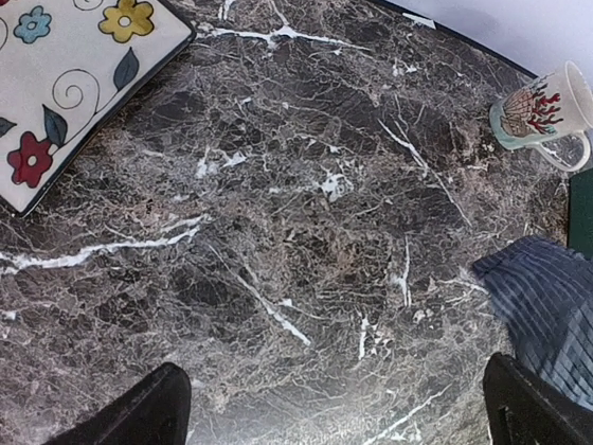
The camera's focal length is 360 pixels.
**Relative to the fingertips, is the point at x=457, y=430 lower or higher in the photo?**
lower

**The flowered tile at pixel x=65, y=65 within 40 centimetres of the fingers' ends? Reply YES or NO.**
YES

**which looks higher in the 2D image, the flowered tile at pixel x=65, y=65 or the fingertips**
the flowered tile at pixel x=65, y=65

